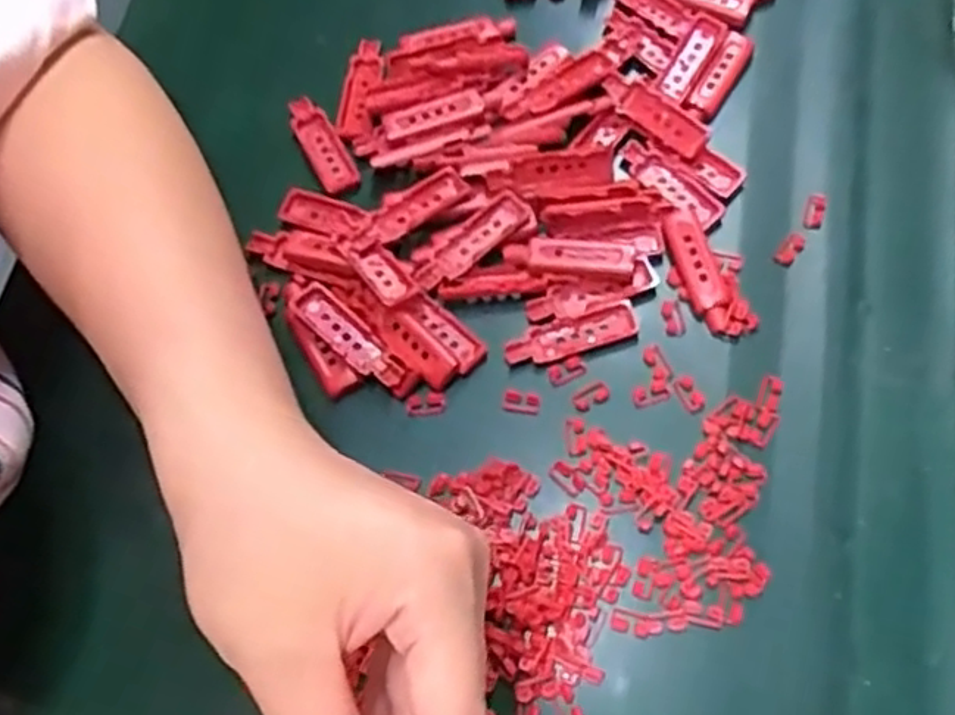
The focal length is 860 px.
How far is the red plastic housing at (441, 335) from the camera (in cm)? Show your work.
Edge pixels: (408, 299), (478, 364)
Real span ≈ 3.9 cm
Span in the image = √((478 − 408)² + (364 − 299)²) = 96 px
Distance from the camera = focal length × real span ÷ span in the image = 860 × 3.9 ÷ 96 = 34.9 cm
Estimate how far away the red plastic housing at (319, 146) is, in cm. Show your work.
Edge pixels: (295, 99), (349, 192)
Real span ≈ 4.8 cm
Span in the image = √((349 − 295)² + (192 − 99)²) = 108 px
Distance from the camera = focal length × real span ÷ span in the image = 860 × 4.8 ÷ 108 = 38.2 cm
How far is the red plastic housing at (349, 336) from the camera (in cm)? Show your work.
Edge pixels: (291, 280), (398, 393)
Real span ≈ 6.3 cm
Span in the image = √((398 − 291)² + (393 − 280)²) = 156 px
Distance from the camera = focal length × real span ÷ span in the image = 860 × 6.3 ÷ 156 = 34.7 cm
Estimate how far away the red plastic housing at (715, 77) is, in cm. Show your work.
Edge pixels: (747, 36), (696, 115)
Real span ≈ 4.3 cm
Span in the image = √((747 − 696)² + (115 − 36)²) = 94 px
Distance from the camera = focal length × real span ÷ span in the image = 860 × 4.3 ÷ 94 = 39.3 cm
